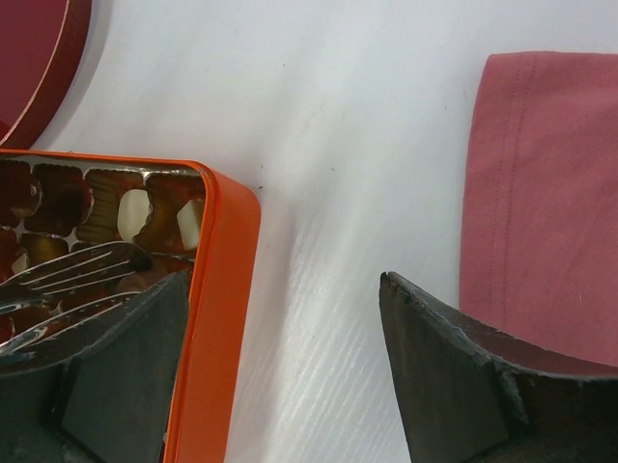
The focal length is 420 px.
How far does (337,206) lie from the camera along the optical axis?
9.41 inches

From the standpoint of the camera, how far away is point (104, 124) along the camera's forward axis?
0.295 m

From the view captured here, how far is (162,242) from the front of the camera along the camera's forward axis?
23.8 centimetres

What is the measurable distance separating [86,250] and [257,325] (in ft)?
0.361

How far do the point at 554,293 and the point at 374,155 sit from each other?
0.113 m

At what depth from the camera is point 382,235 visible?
0.230m

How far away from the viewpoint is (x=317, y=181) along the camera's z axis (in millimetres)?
244

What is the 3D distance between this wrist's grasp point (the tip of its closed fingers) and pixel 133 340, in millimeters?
64

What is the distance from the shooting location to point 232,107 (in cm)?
26.6

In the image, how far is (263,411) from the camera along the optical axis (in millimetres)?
237

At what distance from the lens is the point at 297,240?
24.3 centimetres

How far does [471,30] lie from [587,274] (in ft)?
0.456

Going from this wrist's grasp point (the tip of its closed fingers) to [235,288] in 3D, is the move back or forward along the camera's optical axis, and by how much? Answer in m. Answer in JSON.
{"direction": "forward", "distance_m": 0.080}

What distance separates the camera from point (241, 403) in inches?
9.48

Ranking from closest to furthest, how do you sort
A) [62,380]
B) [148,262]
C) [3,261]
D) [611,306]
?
[62,380]
[611,306]
[148,262]
[3,261]

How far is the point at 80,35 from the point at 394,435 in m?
0.342

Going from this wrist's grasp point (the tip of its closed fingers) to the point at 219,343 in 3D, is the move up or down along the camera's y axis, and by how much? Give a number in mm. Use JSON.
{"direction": "down", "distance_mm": 42}

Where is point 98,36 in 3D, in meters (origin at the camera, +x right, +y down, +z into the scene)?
(-0.159, -0.148, 0.307)

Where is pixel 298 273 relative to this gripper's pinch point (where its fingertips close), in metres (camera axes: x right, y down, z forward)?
(0.004, 0.007, 0.091)

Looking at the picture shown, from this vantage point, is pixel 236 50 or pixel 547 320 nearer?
pixel 547 320

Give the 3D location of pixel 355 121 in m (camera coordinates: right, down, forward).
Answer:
(0.027, -0.064, 0.242)

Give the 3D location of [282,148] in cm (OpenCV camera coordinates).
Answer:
(-1.6, -5.1, 25.3)

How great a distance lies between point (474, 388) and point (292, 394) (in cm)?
17.4

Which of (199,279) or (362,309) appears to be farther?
(362,309)

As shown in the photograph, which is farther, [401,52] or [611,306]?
[401,52]

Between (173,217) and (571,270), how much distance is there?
0.678 ft

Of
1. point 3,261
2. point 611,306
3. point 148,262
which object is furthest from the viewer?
point 3,261
